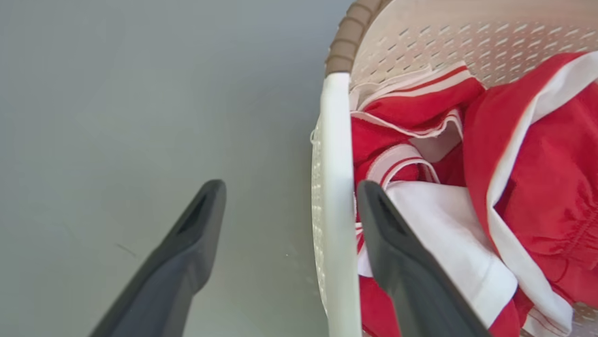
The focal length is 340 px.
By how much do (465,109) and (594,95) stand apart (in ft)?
0.232

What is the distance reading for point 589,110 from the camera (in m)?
0.175

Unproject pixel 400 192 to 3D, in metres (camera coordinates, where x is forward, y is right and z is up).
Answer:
(0.195, 0.058, -0.013)

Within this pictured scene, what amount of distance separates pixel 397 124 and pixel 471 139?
46mm

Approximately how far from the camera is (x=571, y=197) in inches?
7.10

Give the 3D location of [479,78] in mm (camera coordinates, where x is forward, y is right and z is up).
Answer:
(240, 127, 64)

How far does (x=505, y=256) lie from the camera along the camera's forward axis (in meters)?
0.187

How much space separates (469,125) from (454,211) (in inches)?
2.21

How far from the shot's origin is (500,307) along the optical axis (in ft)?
0.605

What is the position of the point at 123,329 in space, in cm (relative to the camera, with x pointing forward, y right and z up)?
(6.0, -3.3, -3.0)

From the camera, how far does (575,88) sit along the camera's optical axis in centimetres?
17.1

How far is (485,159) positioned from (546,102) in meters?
0.040

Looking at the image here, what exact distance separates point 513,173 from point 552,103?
0.040 metres

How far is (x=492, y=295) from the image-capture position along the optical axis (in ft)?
0.596

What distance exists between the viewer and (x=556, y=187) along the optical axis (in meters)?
0.180

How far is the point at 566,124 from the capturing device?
0.577 feet

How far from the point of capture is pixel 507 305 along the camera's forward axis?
191 mm

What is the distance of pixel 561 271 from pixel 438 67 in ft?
0.514
